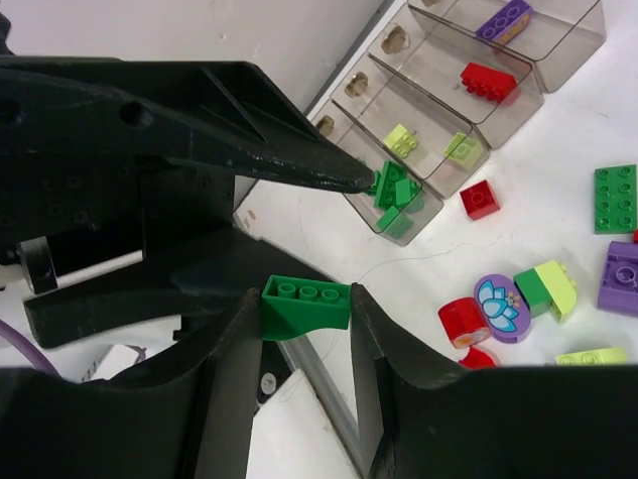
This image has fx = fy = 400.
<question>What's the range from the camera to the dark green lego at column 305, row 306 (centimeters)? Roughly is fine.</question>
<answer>About 14 cm</answer>
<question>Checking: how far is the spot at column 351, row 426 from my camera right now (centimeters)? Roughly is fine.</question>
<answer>About 48 cm</answer>
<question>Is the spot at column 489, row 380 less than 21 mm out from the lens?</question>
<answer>No</answer>
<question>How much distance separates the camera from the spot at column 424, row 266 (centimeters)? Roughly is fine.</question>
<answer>About 47 cm</answer>
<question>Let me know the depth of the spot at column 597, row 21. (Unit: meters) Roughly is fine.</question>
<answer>About 0.39 m</answer>
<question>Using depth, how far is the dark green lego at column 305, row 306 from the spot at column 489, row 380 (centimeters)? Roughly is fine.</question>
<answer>About 11 cm</answer>
